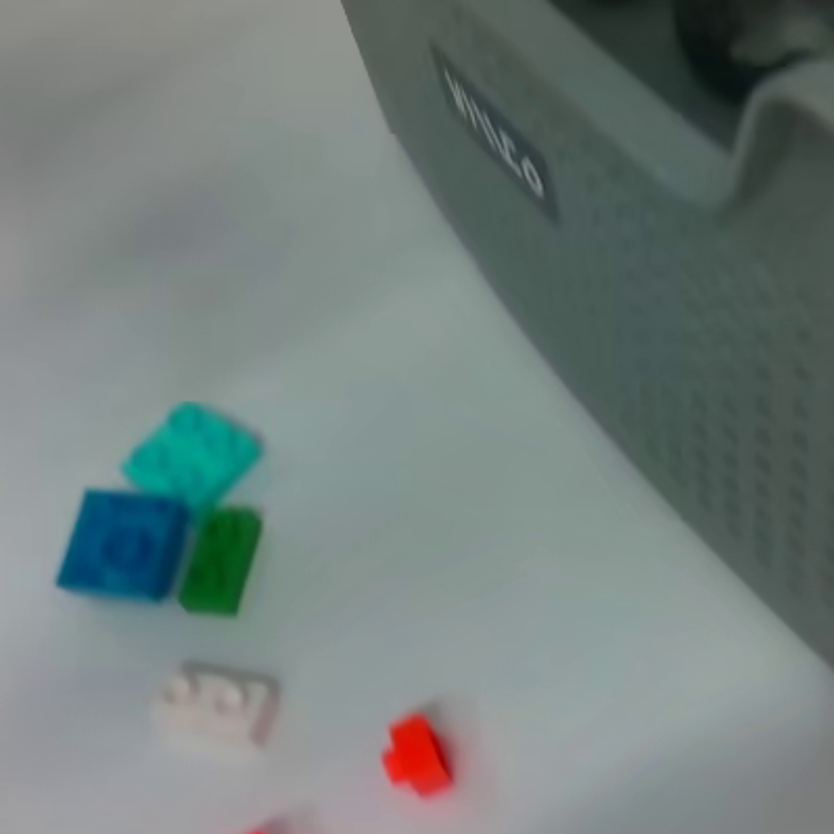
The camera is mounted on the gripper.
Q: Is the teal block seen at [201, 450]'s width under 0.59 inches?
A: no
